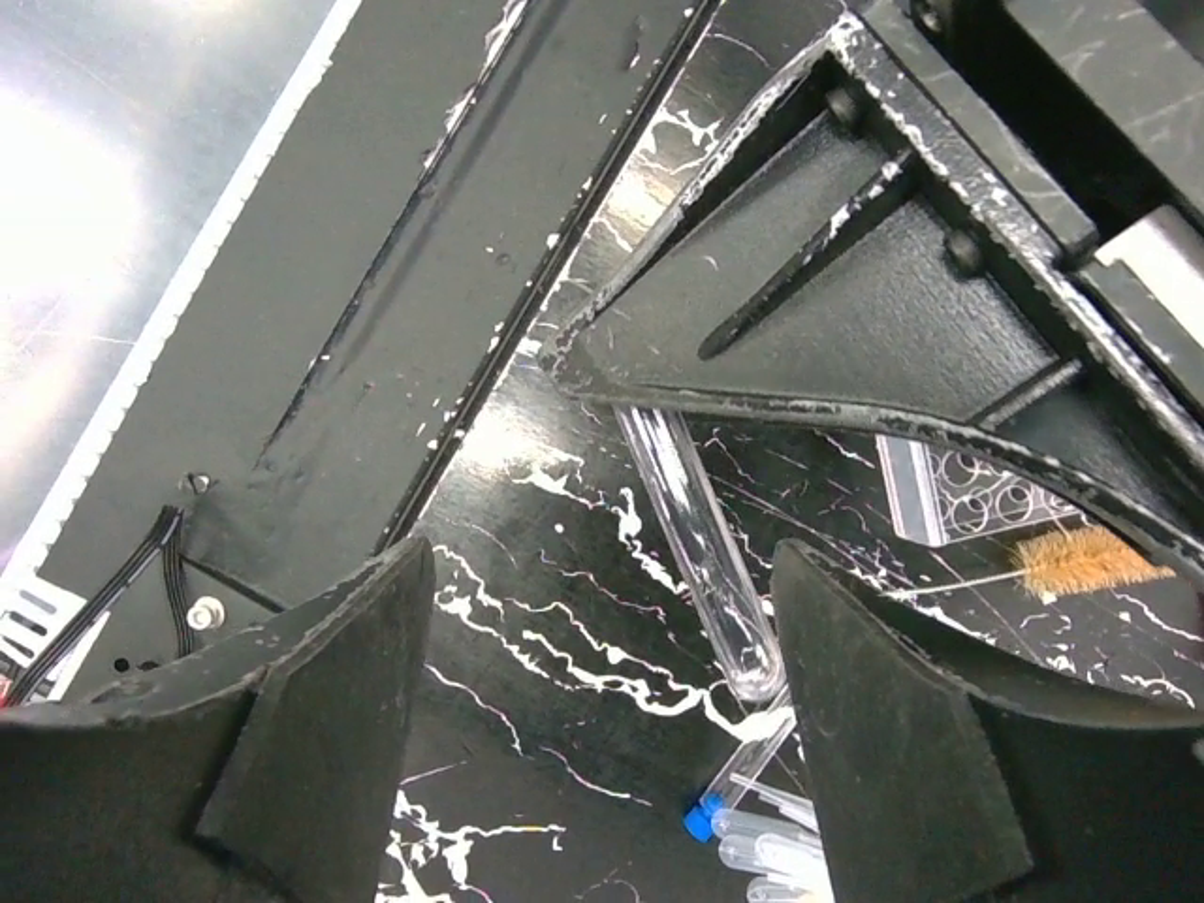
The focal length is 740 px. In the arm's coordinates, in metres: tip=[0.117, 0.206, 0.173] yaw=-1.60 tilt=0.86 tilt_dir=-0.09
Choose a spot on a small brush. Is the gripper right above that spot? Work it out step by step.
Small brush: at (1084, 559)
Going straight down, the gripper lands at: (581, 502)
Gap right in the picture ≈ 0.209 m
Gap up in the picture ≈ -0.026 m
Picture right, in the arm's axes = (cos(yaw), sin(yaw)) = (cos(-1.60), sin(-1.60)) = (-0.029, -1.000)
Picture up, in the arm's axes = (-sin(yaw), cos(yaw)) = (1.000, -0.029)
Move = gap right · picture right + gap up · picture up = 0.209 · (-0.029, -1.000) + (-0.026) · (1.000, -0.029) = (-0.032, -0.208) m
Target = tip + move = (0.117, 0.206) + (-0.032, -0.208) = (0.085, -0.002) m
Distance to move = √((-0.032)² + (-0.208)²) = 0.210 m
Lined up (within 0.02 m)? 0.210 ≥ 0.02, so no
